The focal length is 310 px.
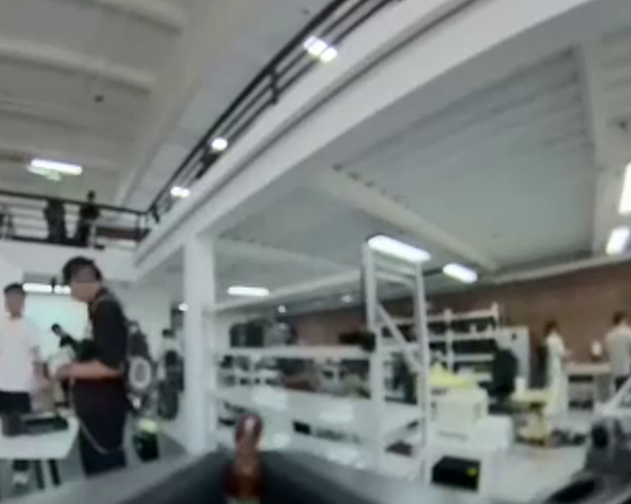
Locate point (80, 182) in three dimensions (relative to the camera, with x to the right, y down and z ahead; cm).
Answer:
(-580.7, -200.1, 651.7)

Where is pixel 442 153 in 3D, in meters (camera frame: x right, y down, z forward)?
(1.033, -0.801, 2.545)

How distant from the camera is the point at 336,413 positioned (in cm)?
186.8

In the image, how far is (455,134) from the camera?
2.315 meters

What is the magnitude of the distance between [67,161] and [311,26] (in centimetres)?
673.8

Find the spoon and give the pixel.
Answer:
[246, 463]

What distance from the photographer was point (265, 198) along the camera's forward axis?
2483mm

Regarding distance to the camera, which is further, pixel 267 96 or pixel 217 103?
pixel 217 103

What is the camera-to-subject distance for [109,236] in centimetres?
468.0

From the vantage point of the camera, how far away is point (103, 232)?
4.613 m

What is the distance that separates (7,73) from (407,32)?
21.023 ft

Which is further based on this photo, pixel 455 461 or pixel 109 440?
pixel 455 461

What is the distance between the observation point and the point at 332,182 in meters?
2.647

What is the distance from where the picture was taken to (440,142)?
95.16 inches

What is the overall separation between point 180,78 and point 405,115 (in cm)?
413.3

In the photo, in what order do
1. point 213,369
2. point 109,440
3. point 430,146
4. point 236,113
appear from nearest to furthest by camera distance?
point 109,440, point 430,146, point 213,369, point 236,113

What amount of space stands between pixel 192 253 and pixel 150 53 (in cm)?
411.8

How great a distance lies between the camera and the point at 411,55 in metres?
1.515
